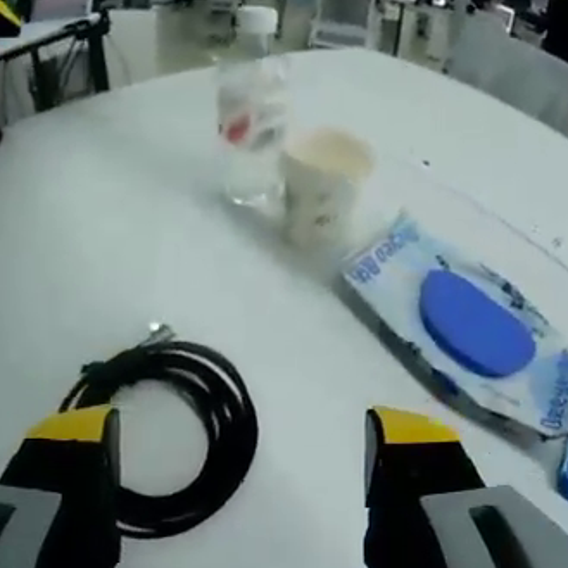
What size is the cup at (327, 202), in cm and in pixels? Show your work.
Actual size ≈ 9.1 cm
Endpoints: (327, 130), (327, 244)
Size in pixels = 244 − 130 = 114 px
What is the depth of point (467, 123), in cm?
54.2
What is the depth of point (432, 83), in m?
0.728
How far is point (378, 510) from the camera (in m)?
0.067
